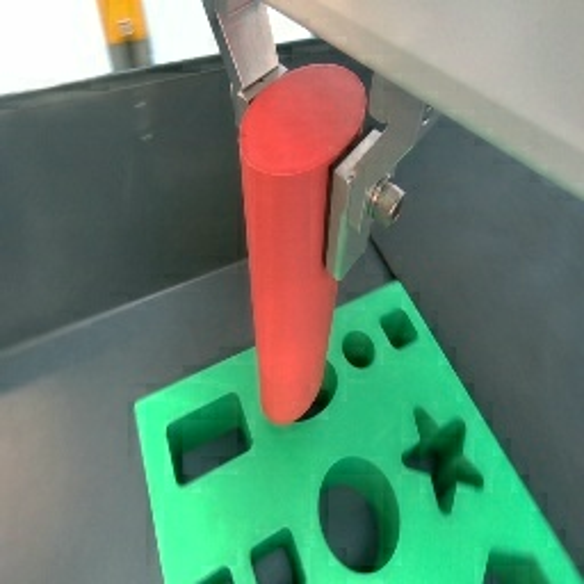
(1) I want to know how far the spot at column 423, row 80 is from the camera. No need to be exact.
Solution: 3 in.
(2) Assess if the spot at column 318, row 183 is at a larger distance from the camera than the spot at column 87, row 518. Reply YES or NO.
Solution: NO.
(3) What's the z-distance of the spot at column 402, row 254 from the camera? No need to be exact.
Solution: 15 in.
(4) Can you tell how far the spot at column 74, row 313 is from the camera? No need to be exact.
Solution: 13 in.
